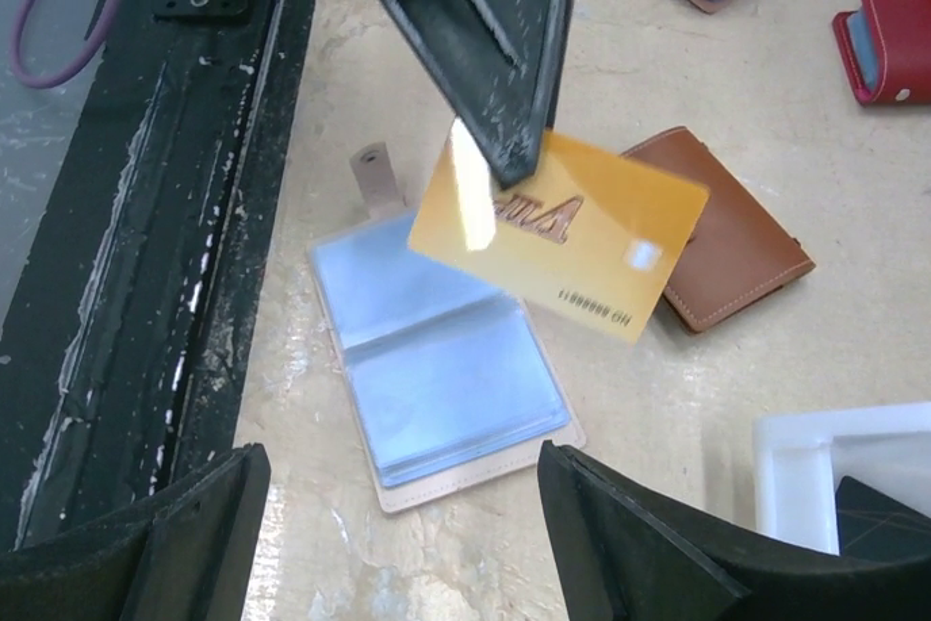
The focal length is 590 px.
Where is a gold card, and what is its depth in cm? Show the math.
Position in the image: (574, 240)
Edges: (434, 173), (672, 266)
Size in pixels = √((672 − 434)² + (266 − 173)²) = 256 px
True size ≈ 8.4 cm
Distance from the camera = focal length × true size ÷ size in pixels = 590 × 8.4 ÷ 256 = 19.4 cm
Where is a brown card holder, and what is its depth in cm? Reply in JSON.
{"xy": [740, 260], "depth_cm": 29.1}
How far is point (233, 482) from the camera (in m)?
0.120
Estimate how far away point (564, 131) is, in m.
0.354
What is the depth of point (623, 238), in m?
0.189
